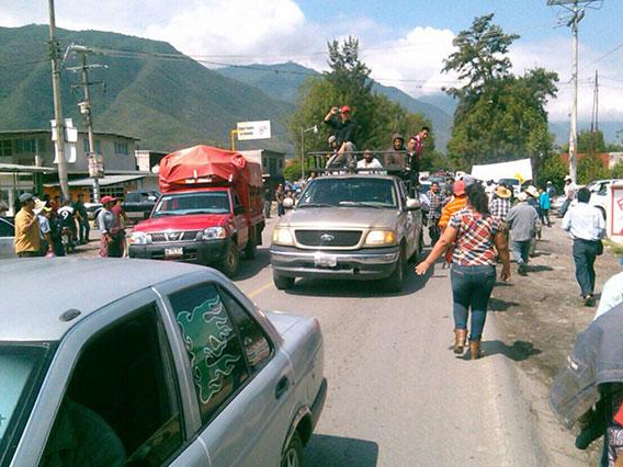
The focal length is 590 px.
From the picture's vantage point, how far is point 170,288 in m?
2.52

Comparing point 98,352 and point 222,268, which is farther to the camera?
point 222,268

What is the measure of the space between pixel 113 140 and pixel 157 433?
57.3 metres

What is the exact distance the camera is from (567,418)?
2550 millimetres

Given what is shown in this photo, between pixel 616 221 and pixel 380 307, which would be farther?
pixel 616 221

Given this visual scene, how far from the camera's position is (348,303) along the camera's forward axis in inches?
355

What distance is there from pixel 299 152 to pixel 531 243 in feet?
212

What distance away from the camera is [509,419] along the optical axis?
15.7 feet

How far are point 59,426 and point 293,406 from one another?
1572mm

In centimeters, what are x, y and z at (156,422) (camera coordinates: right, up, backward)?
(-59, -72, -224)

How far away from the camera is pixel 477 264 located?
5.91m

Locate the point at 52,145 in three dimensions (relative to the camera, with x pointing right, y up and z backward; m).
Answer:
(-21.88, 7.45, -49.28)

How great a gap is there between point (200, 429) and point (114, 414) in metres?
0.34

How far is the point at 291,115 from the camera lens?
253 feet

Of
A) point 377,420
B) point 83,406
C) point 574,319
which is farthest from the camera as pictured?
point 574,319

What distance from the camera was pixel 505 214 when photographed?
38.4ft

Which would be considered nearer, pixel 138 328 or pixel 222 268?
pixel 138 328

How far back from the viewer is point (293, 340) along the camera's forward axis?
353 centimetres

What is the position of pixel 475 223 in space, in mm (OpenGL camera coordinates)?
(1661, 106, -5975)

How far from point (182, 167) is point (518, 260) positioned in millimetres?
7695

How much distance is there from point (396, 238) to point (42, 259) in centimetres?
674

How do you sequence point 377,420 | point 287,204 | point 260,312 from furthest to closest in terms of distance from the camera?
point 287,204 → point 377,420 → point 260,312

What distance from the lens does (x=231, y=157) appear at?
548 inches
